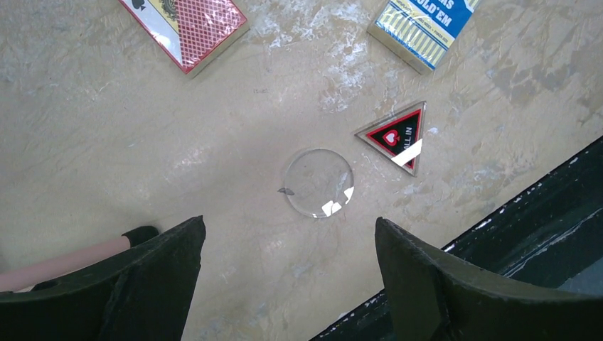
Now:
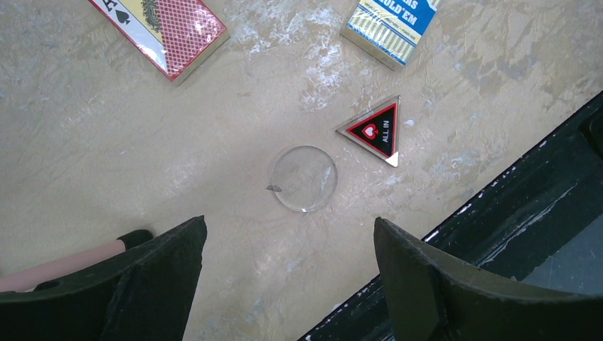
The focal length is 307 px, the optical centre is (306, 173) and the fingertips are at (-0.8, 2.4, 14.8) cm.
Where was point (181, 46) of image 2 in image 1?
[198, 36]
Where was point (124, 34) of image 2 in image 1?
[139, 21]
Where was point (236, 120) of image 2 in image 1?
[251, 117]
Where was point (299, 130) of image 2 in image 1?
[316, 132]
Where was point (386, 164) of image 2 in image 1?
[405, 172]
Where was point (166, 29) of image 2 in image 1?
[182, 18]
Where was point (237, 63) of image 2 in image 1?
[255, 57]
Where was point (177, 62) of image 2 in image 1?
[193, 53]
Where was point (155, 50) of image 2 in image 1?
[170, 39]
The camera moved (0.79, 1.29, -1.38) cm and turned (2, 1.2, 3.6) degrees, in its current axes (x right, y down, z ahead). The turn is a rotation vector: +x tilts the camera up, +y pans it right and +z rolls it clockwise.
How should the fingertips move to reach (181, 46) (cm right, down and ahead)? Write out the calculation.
Match in image 1: (198, 36)
Lens distortion: small
Without the rotation = (198, 36) rotated by (-2, -1.2, -3.6) degrees = (184, 55)
Parallax in y = 55 - 46 = 9 px, too small to triangulate
Depth by eye ≈ 24.8 cm
Right of the camera ≈ -10.2 cm
Down from the camera ≈ -10.4 cm
From the fingertips = (right, down, depth) - fingertips = (-10.2, -10.4, 24.8) - (-0.8, 2.4, 14.8) = (-9.4, -12.8, 10.0) cm
Between the fingers? no
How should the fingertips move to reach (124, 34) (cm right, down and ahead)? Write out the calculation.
Match in image 1: (139, 21)
Lens distortion: small
Without the rotation = (139, 21) rotated by (-2, -1.2, -3.6) degrees = (124, 43)
Parallax in y = 43 - 34 = 9 px, too small to triangulate
Depth by eye ≈ 24.0 cm
Right of the camera ≈ -14.4 cm
Down from the camera ≈ -11.0 cm
From the fingertips = (right, down, depth) - fingertips = (-14.4, -11.0, 24.0) - (-0.8, 2.4, 14.8) = (-13.6, -13.4, 9.2) cm
Between the fingers? no
